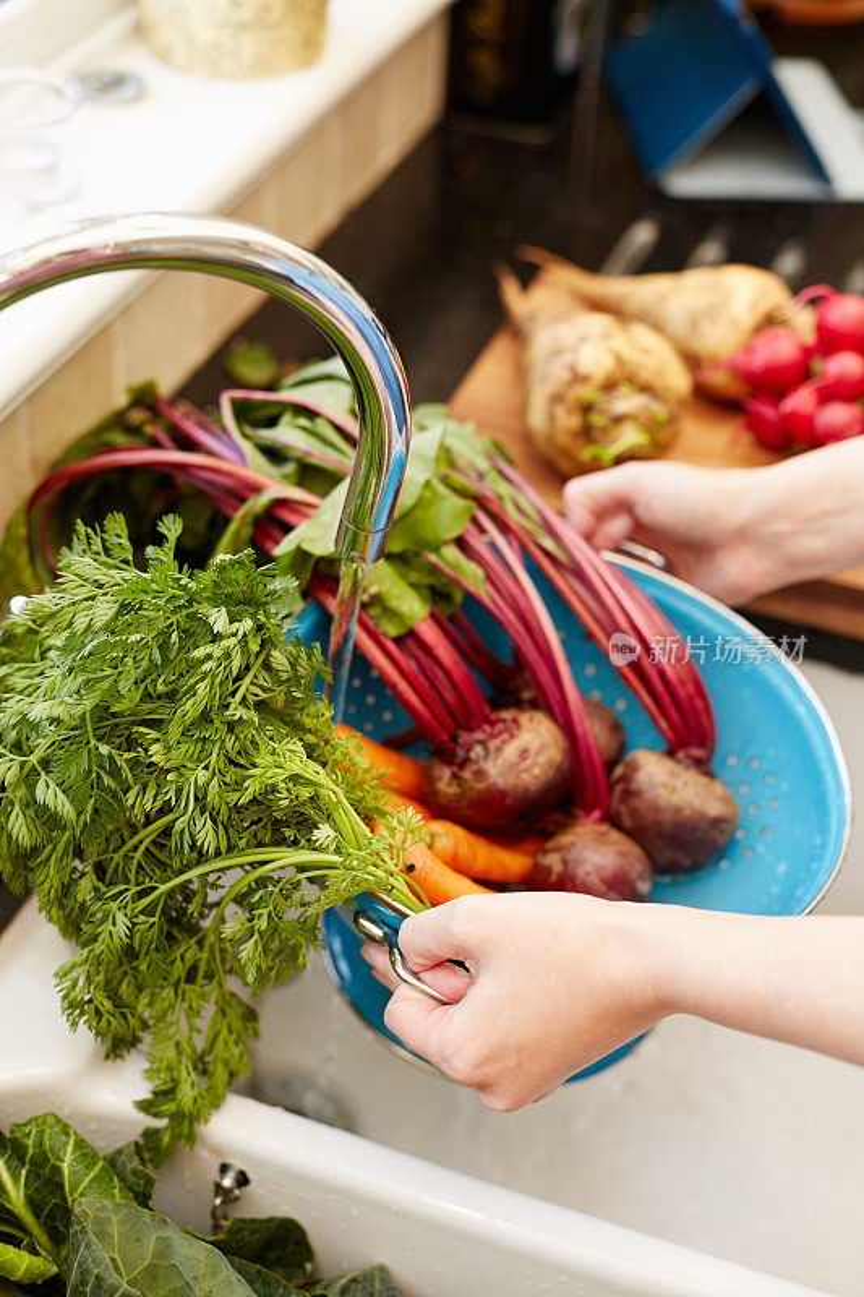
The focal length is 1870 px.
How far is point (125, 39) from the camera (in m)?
1.07
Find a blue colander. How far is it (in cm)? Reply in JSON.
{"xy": [746, 757], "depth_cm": 86.9}
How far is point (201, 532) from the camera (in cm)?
88.9
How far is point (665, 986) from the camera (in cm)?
65.9
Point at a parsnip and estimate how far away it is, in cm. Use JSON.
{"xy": [683, 303], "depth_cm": 110.8}
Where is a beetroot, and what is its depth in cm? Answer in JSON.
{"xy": [500, 772], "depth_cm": 82.4}
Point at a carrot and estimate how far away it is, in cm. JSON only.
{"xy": [479, 853], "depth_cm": 82.8}
